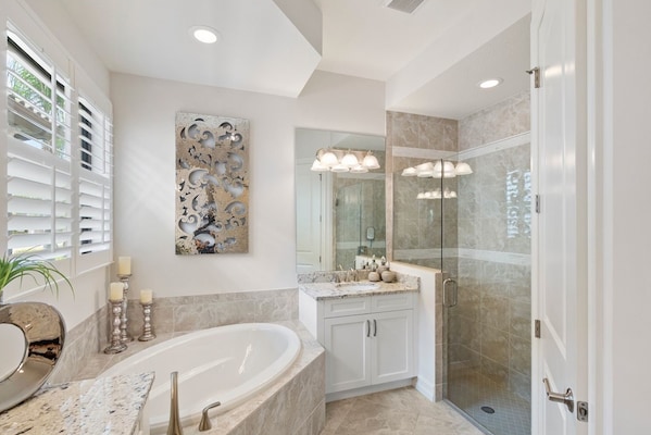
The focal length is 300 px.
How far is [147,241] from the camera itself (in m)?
2.34

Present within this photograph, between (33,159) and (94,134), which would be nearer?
(33,159)

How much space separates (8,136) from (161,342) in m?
1.63

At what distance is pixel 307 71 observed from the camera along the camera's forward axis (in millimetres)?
2276

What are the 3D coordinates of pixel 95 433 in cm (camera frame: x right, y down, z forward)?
(-60, 56, 75)

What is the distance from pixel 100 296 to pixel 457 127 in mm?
3611

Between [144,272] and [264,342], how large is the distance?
43.7 inches

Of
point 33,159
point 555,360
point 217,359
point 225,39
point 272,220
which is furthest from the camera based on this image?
point 272,220

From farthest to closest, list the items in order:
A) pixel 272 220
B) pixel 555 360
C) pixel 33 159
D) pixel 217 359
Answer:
pixel 272 220 → pixel 217 359 → pixel 33 159 → pixel 555 360

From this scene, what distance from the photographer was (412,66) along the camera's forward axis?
2.65 m

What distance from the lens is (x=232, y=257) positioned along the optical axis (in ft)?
8.36

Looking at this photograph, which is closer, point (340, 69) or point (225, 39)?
point (225, 39)

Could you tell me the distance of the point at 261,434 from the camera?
58.2 inches

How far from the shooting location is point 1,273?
2.87 ft

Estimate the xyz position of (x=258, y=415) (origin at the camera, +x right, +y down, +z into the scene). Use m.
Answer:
(-0.34, 1.00, 1.46)

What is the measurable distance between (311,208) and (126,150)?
156 cm

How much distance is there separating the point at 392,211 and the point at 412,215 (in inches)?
7.7

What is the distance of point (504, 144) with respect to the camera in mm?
2433

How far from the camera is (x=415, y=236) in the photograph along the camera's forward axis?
9.68 feet

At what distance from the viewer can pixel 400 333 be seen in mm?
2552

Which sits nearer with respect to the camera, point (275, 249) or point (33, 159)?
point (33, 159)

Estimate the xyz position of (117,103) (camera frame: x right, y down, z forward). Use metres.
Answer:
(-1.60, -0.87, 2.28)

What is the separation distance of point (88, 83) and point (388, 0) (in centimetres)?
194
